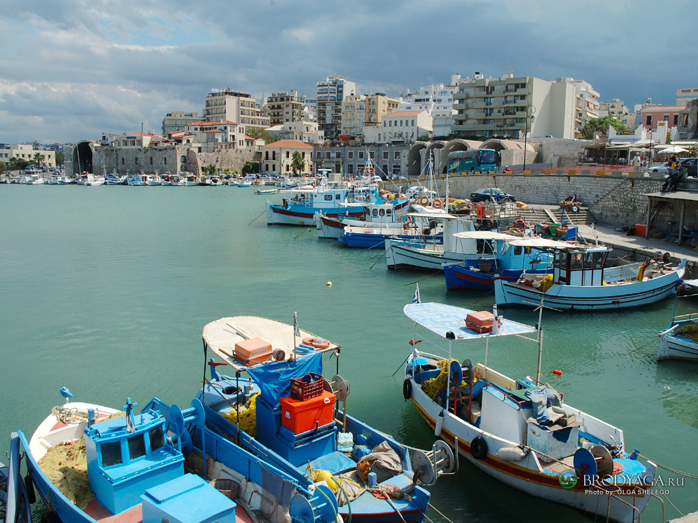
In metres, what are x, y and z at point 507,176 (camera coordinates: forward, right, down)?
(43.03, 12.62, -6.81)

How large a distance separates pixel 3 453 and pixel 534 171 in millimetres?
39852

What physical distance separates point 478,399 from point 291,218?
3370 cm

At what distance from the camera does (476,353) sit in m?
14.6

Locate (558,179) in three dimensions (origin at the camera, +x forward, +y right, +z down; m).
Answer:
(37.69, 14.62, -5.73)

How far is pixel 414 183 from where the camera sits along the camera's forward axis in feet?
187

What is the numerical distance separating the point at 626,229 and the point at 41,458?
92.9ft

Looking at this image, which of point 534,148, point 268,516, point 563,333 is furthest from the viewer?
point 534,148

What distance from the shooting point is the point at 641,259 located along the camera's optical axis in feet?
74.2

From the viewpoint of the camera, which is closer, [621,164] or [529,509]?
[529,509]

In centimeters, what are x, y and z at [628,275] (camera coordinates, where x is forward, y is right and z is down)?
(1930, 997, 50)

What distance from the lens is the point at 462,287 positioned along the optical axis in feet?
70.1

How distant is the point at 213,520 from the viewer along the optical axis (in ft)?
19.5

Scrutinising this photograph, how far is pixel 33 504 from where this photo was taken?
843 cm

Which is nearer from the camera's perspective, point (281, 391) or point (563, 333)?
point (281, 391)

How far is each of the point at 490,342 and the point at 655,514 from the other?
747cm

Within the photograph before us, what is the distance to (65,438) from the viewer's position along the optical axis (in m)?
8.75

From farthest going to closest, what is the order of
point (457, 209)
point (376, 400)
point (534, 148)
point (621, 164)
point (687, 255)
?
1. point (534, 148)
2. point (621, 164)
3. point (457, 209)
4. point (687, 255)
5. point (376, 400)

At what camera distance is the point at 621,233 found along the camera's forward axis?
27891 millimetres

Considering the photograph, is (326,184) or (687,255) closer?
(687,255)

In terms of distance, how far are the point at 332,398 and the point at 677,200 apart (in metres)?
23.9

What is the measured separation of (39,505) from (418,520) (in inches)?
231

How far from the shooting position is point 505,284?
18609 millimetres
